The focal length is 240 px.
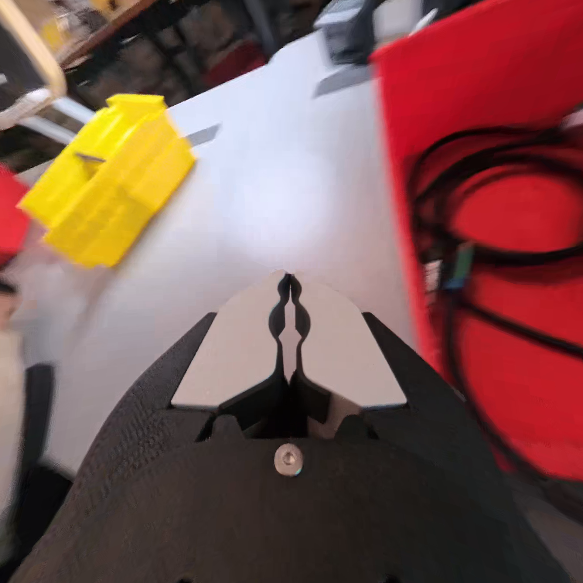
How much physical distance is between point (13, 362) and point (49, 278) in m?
0.232

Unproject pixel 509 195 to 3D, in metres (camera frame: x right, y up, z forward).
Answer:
(0.192, 0.084, 0.215)

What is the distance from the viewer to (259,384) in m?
0.068

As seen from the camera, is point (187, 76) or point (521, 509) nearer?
point (521, 509)

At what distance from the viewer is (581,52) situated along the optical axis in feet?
0.615

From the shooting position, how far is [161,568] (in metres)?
0.037

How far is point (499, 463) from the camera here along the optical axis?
155 millimetres

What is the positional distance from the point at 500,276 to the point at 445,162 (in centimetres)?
13.2

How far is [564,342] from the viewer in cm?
16.1

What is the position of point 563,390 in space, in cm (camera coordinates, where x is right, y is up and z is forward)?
(17.6, -6.4, 15.8)

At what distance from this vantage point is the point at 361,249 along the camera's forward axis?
25.5cm

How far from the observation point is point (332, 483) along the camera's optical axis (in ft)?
0.151

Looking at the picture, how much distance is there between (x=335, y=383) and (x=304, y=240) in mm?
238

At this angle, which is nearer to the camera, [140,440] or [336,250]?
[140,440]

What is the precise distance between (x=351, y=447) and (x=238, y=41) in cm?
281.3

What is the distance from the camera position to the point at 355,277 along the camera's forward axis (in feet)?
0.809

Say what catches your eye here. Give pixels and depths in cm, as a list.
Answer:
- white table (252,189): 36.2 cm
- red bin (505,94): 21.6 cm

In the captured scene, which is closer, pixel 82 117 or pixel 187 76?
pixel 82 117
